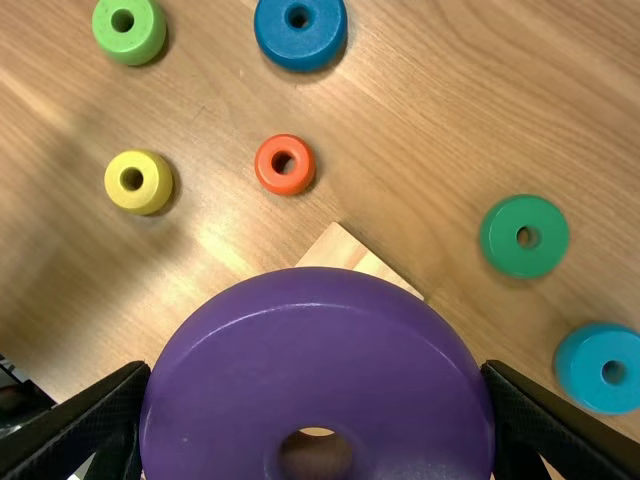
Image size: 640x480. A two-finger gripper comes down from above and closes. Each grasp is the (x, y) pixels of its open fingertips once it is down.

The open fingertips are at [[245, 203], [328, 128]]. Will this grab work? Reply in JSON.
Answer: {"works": true}

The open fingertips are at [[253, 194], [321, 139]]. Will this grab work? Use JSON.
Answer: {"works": true}

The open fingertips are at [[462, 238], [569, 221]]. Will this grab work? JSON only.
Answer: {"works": true}

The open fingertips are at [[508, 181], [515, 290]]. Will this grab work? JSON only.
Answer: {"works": true}

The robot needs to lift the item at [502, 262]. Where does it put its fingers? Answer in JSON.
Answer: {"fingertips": [[516, 291], [517, 180]]}

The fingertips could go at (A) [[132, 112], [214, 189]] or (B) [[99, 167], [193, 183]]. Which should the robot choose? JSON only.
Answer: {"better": "B", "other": "misses"}

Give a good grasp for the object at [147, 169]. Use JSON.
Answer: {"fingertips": [[134, 227], [156, 139]]}

